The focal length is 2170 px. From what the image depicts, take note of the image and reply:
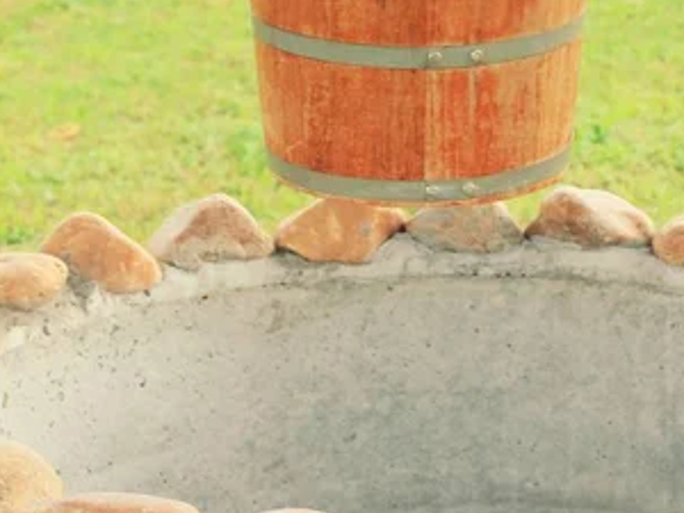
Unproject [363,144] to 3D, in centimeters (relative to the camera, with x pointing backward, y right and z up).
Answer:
(-295, 3, 15)

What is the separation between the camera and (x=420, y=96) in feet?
9.48

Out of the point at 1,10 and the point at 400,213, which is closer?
the point at 400,213

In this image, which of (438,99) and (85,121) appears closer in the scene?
(438,99)

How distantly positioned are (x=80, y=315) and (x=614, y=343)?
93cm

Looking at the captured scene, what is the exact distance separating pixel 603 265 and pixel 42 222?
111 inches

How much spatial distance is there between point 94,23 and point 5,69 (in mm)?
526

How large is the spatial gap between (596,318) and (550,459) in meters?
0.31

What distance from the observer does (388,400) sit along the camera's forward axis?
3.92m

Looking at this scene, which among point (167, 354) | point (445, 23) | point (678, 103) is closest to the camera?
point (445, 23)

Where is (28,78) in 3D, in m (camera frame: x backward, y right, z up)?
(-7.40, -1.06, 0.60)

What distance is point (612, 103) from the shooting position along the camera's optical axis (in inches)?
274

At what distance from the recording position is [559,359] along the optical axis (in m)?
3.86

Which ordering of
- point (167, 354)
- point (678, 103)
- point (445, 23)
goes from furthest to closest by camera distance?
point (678, 103), point (167, 354), point (445, 23)

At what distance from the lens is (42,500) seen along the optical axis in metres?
2.88

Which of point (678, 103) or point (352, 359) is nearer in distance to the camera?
point (352, 359)

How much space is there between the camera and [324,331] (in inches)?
152

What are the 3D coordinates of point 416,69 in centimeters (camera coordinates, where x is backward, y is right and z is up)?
(-287, 10, 25)

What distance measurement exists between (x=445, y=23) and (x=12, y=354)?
3.56ft

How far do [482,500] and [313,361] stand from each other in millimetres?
431

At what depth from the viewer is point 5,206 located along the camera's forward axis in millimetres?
6393

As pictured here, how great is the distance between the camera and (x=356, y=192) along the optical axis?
118 inches

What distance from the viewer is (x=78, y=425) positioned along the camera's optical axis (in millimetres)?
3652
